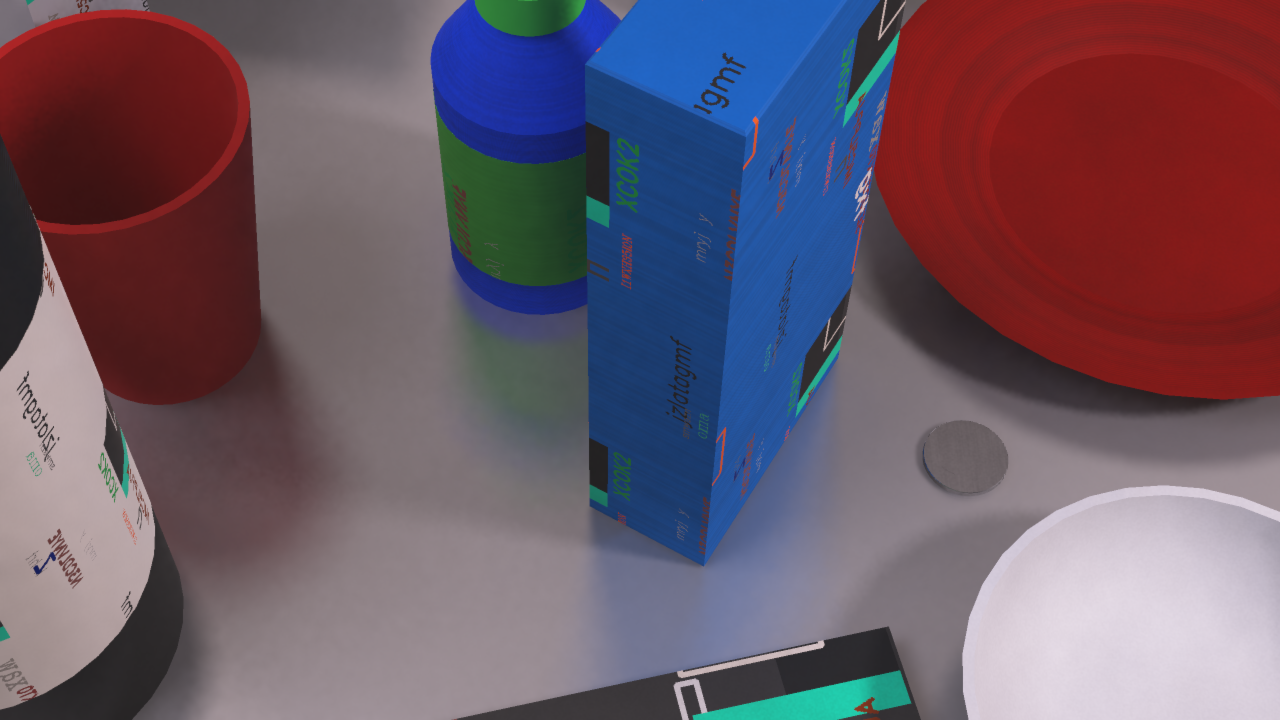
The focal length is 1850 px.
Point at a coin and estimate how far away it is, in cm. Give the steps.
Location: (965, 458)
Opposite edges: (924, 444), (1006, 471)
Size in pixels = √((1006 - 924)² + (471 - 444)²) = 86 px
Physical size ≈ 2.5 cm
Depth = focal length × physical size / size in pixels = 1850 × 2.5 / 86 = 53.8 cm
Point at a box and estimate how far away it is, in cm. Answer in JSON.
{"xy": [721, 241], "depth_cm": 39.9}
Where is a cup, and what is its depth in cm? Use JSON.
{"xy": [128, 153], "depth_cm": 53.9}
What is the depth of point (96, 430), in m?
0.422
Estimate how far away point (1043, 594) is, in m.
0.502
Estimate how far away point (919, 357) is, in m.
0.562
